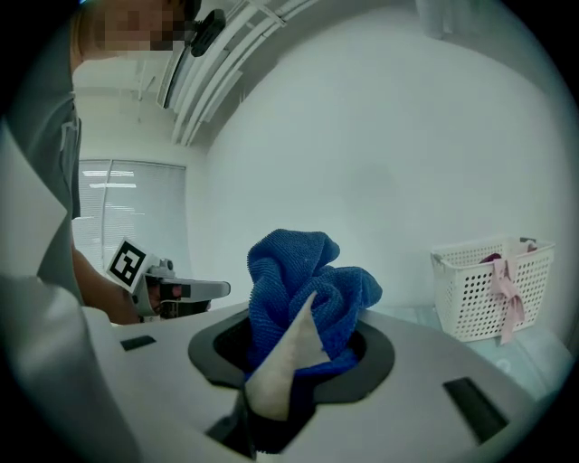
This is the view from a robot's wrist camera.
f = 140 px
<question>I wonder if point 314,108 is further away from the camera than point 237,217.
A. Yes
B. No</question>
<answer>B</answer>
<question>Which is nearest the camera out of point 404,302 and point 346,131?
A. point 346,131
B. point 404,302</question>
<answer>B</answer>
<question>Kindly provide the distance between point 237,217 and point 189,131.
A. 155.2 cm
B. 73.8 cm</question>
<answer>A</answer>
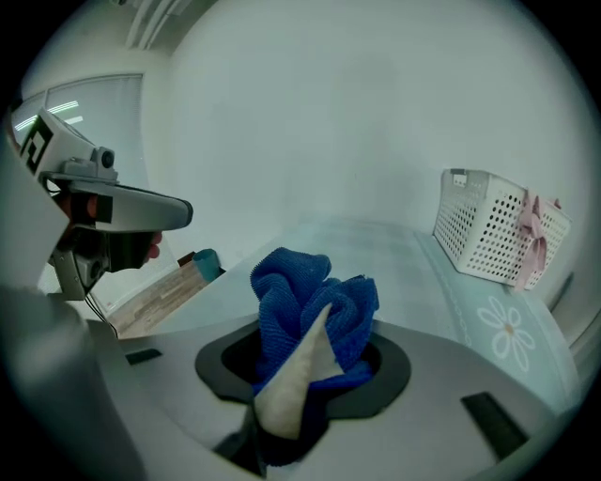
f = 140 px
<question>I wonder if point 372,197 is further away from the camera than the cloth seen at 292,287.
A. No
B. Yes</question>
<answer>B</answer>
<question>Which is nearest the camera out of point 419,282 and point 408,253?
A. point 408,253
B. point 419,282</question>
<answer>B</answer>
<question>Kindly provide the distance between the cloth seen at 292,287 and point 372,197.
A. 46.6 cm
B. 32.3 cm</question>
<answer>A</answer>
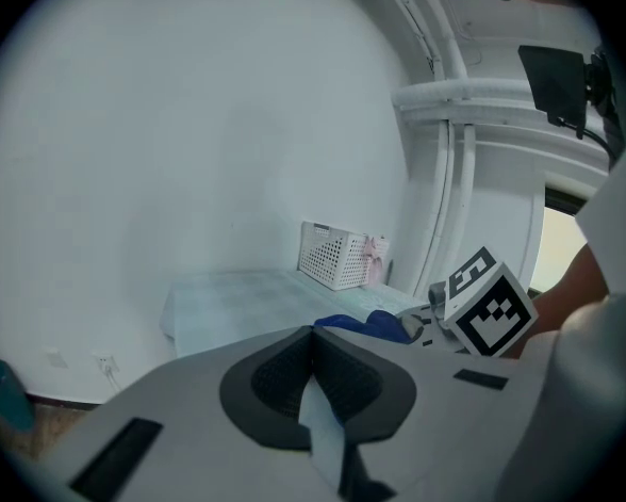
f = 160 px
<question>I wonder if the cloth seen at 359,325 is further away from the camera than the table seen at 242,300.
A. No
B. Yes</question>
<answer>A</answer>
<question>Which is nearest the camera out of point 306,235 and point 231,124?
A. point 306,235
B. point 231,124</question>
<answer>B</answer>
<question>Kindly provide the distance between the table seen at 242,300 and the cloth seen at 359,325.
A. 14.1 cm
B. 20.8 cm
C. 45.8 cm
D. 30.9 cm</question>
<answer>D</answer>
